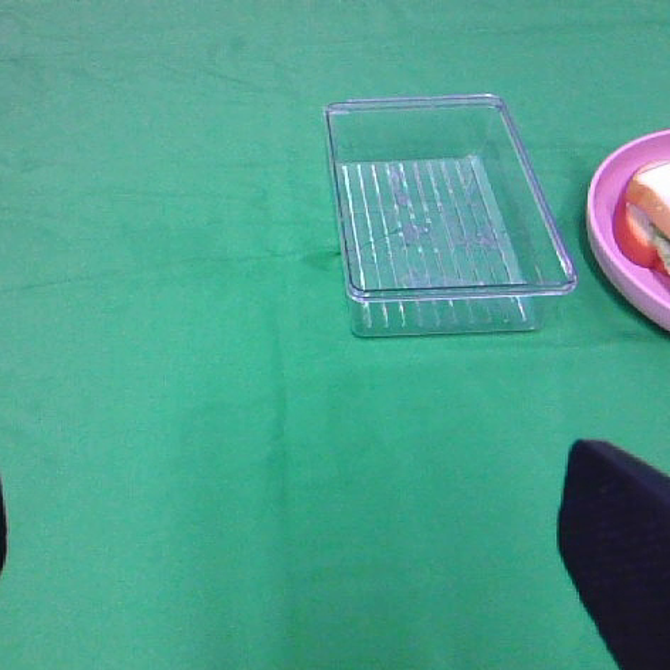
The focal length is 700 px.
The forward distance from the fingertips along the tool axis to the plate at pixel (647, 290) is 30.7 centimeters.
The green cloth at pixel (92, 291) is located 37.7 centimeters from the end effector's fingertips.
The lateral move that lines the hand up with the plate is 23.1 centimeters right.
